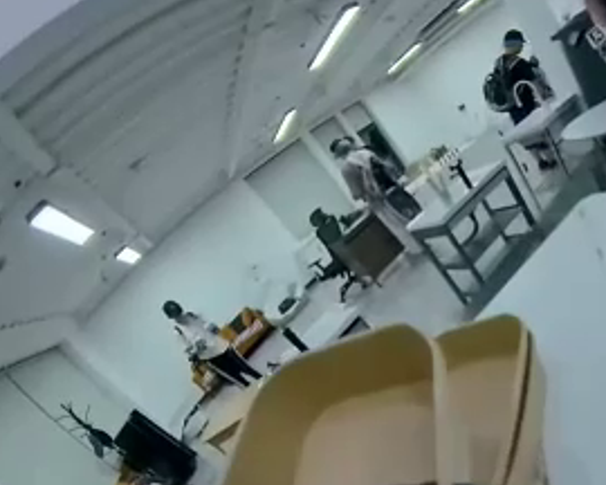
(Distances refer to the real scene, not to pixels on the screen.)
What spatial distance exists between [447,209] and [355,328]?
2.854 feet

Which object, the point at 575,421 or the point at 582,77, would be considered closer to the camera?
the point at 575,421

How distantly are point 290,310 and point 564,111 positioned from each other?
4.891m

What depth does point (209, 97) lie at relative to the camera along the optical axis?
12.677 ft

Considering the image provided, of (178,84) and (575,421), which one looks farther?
(178,84)

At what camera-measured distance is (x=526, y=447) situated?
144 millimetres

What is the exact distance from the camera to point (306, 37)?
12.766 feet

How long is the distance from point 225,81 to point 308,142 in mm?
2234

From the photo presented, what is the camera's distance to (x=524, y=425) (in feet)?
0.493

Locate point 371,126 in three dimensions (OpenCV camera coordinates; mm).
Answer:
(1018, -1917, 5583)

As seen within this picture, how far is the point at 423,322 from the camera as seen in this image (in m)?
2.535

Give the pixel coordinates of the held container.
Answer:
[333, 429]

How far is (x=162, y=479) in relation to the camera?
11.289ft

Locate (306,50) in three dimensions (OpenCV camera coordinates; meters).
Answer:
(-0.092, -2.342, 4.213)

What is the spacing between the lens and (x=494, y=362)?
0.202 meters

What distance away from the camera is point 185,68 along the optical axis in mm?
3079

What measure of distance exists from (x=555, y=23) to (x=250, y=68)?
9.069 ft
